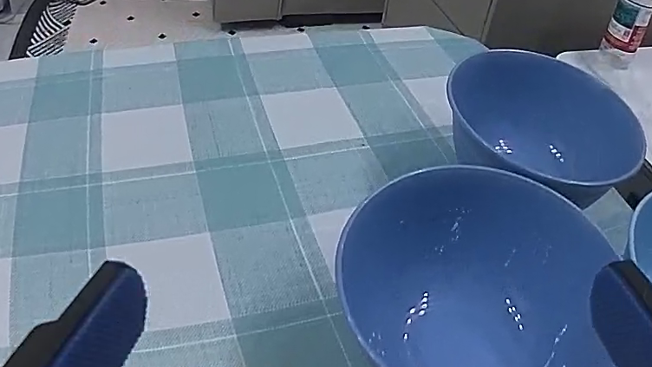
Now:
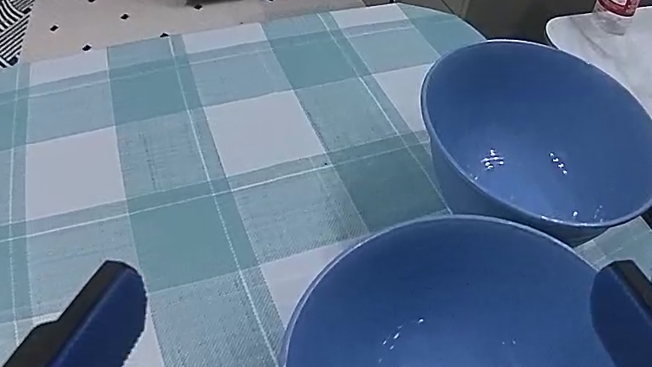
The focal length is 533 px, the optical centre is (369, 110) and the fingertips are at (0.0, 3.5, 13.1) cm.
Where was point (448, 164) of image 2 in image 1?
[468, 134]
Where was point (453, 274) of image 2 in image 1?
[469, 215]
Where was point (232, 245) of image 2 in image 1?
[284, 199]
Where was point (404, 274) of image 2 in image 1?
[428, 215]
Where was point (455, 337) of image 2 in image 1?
[469, 267]
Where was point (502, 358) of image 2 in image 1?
[506, 288]
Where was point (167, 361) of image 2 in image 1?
[225, 284]
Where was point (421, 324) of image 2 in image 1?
[441, 254]
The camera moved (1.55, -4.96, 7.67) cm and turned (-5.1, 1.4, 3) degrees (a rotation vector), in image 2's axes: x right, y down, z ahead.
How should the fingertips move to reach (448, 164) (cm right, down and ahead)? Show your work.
Same point in image 1: (468, 134)
Lens distortion: small
Without the rotation = (468, 134) rotated by (5.1, -1.4, -3) degrees = (454, 82)
Shift in y = 82 − 164 = -82 px
Pixels from centre = 82 − 110 = -28 px
Depth = (focal length × move down − pixels from centre × move ahead) ÷ shift = (533 × (-4.96) − (-28) × 7.67) ÷ (-82) = (-2643.68 − (-214.76)) ÷ (-82) = -2428.92 ÷ (-82) = 29.6 cm
Right of the camera = (x − centre x) × depth ÷ focal length = (448 − 369) × 29.6 ÷ 533 = 4.4 cm
Down from the camera = (y − centre y) × depth ÷ focal length = (164 − 110) × 29.6 ÷ 533 = 3.0 cm
From the fingertips = (right, down, depth) − fingertips = (4.4, 3.0, 29.6) − (0.0, 3.5, 13.1) = (4.4, -0.5, 16.5) cm
Would the fingertips close on that exact spot? no
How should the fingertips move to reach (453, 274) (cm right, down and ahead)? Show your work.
Same point in image 1: (469, 215)
Lens distortion: small
Without the rotation = (469, 215) rotated by (5.1, -1.4, -3) degrees = (458, 161)
Shift in y = 161 − 274 = -113 px
Pixels from centre = 161 − 110 = 51 px
Depth = (focal length × move down − pixels from centre × move ahead) ÷ shift = (533 × (-4.96) − 51 × 7.67) ÷ (-113) = (-2643.68 − 391.17) ÷ (-113) = -3034.85 ÷ (-113) = 26.9 cm
Right of the camera ≈ 4.4 cm
Down from the camera ≈ 8.6 cm
From the fingertips = (right, down, depth) − fingertips = (4.4, 8.6, 26.9) − (0.0, 3.5, 13.1) = (4.4, 5.1, 13.8) cm
Would the fingertips close on that exact spot? no
